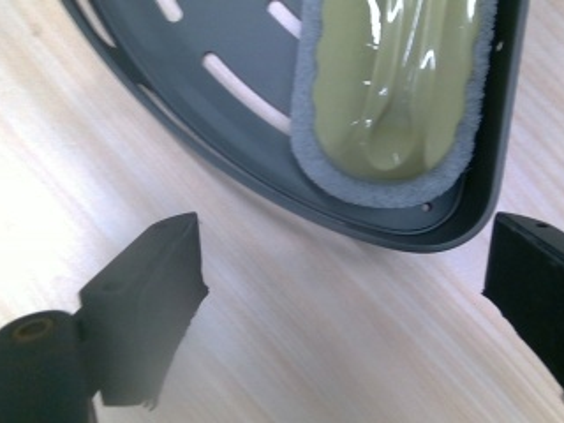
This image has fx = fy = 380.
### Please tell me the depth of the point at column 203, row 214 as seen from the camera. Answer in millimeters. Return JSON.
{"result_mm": 197}

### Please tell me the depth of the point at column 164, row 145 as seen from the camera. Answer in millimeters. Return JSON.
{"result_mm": 196}

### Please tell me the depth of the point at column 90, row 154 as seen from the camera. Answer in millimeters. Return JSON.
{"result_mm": 201}

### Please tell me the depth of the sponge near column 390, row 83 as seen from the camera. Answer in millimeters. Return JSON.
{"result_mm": 139}

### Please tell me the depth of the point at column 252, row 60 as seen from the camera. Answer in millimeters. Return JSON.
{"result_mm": 186}

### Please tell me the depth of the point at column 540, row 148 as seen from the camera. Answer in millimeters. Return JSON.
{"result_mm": 176}

